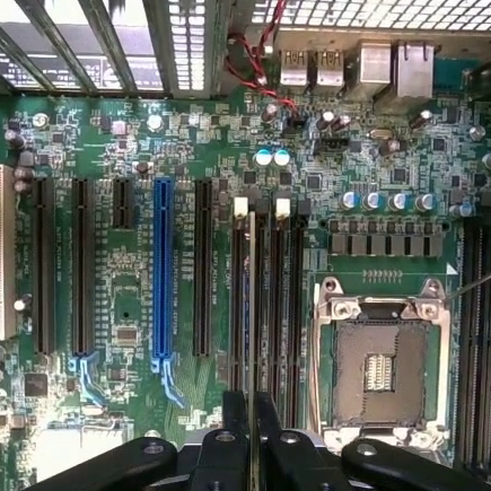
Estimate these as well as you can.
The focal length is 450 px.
Next, the distance between the motherboard at (124, 287) and the empty socket at (382, 367).
14.3 centimeters

I'm about to grab the empty socket. How wide is it?
About 4.6 centimeters, judging by the image.

From the camera, how far is the motherboard?
About 23.3 centimeters from the camera.

Give the depth of the empty socket relative to the camera.
About 23.7 centimeters from the camera.

